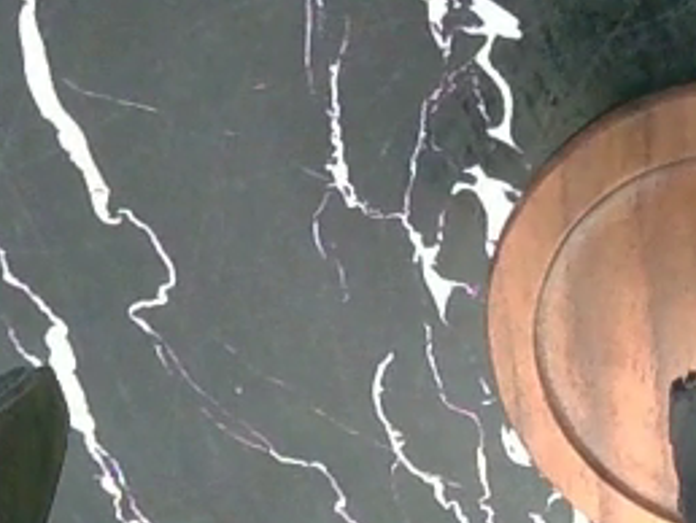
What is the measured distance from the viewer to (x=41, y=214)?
236mm

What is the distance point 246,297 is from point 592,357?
74 mm

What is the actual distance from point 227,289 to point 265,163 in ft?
0.099

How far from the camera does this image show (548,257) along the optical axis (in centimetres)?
18.0

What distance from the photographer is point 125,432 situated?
0.247 m

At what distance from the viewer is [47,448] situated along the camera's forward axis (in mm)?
145

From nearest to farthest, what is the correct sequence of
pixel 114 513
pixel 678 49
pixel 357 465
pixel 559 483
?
pixel 678 49
pixel 559 483
pixel 357 465
pixel 114 513

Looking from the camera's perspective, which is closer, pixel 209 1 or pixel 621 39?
pixel 621 39

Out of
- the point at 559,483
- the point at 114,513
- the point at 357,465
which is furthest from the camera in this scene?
the point at 114,513

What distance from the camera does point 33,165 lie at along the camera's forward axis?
0.232m

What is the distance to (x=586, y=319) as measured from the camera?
181 mm

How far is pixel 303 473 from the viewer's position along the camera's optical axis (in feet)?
0.749

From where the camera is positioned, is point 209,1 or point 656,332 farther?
point 209,1

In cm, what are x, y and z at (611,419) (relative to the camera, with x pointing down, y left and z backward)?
(2.8, -4.7, -18.5)

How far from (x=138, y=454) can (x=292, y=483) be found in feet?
0.134

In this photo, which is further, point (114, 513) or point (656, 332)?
point (114, 513)

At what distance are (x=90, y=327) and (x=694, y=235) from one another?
0.137 metres

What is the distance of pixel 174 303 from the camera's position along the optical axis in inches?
8.96

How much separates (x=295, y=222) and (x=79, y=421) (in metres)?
0.084

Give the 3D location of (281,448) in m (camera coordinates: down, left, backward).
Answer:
(0.041, 0.014, -0.229)

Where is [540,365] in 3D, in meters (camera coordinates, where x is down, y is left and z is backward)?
(0.019, -0.035, -0.188)

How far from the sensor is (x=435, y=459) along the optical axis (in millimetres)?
212
